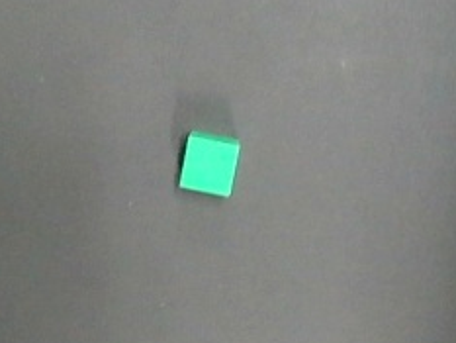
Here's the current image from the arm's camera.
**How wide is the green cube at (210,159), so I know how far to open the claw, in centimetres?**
3.4 centimetres

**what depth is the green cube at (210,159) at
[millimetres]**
513 millimetres

